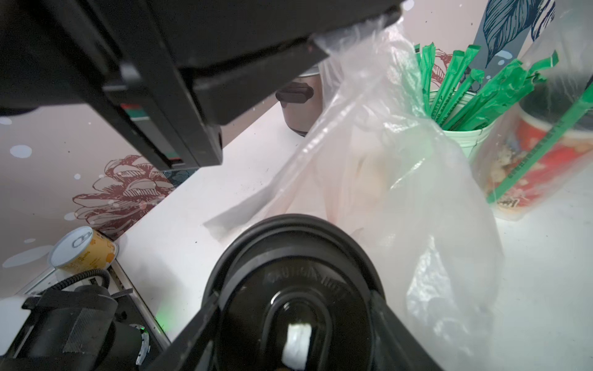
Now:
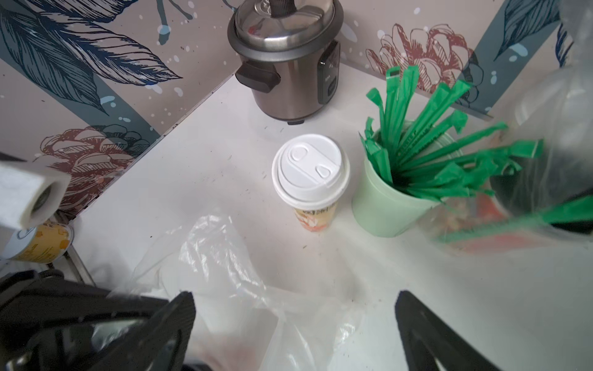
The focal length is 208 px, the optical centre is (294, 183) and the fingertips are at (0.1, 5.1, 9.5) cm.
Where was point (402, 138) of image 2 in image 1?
[431, 107]
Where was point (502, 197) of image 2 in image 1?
[538, 113]
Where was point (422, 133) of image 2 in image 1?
[447, 97]
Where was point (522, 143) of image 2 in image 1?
[538, 63]
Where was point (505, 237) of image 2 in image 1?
[557, 153]
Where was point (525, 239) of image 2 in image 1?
[575, 148]
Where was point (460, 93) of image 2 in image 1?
[472, 57]
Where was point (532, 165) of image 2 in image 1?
[554, 75]
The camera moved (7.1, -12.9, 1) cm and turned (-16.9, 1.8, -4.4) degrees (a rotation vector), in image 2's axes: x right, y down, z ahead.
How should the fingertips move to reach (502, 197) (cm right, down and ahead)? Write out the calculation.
Match in image 1: (538, 113)
Lens distortion: small
With the camera's turn undone = (538, 113) rotated by (16.9, -1.8, 4.4) degrees = (563, 62)
Parallax in y = 62 - 197 = -135 px
Pixels from centre = 62 - 183 = -121 px
Depth = (focal length * move down - pixels from centre * move ahead) / parallax = (208 * (-12.9) - (-121) * 1) / (-135) = (-2683.2 - (-121)) / (-135) = -2562.2 / (-135) = 19.0 cm
Right of the camera = (x - centre x) * depth / focal length = (502 - 294) * 19.0 / 208 = 19.0 cm
Down from the camera = (y - centre y) * depth / focal length = (197 - 183) * 19.0 / 208 = 1.3 cm
From the fingertips = (right, down, depth) - fingertips = (19.0, 1.3, 19.0) - (0.1, 5.1, 9.5) = (18.9, -3.8, 9.5) cm
Between the fingers? no
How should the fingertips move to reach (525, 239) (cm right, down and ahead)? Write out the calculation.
Match in image 1: (575, 148)
Lens distortion: small
With the camera's turn undone = (575, 148) rotated by (16.9, -1.8, 4.4) degrees = (583, 106)
Parallax in y = 106 - 239 = -133 px
Pixels from centre = 106 - 183 = -77 px
Depth = (focal length * move down - pixels from centre * move ahead) / parallax = (208 * (-12.9) - (-77) * 1) / (-133) = (-2683.2 - (-77)) / (-133) = -2606.2 / (-133) = 19.6 cm
Right of the camera: about 21.8 cm
Down from the camera: about 4.9 cm
From the fingertips = (right, down, depth) - fingertips = (21.8, 4.9, 19.6) - (0.1, 5.1, 9.5) = (21.7, -0.2, 10.1) cm
Between the fingers? no
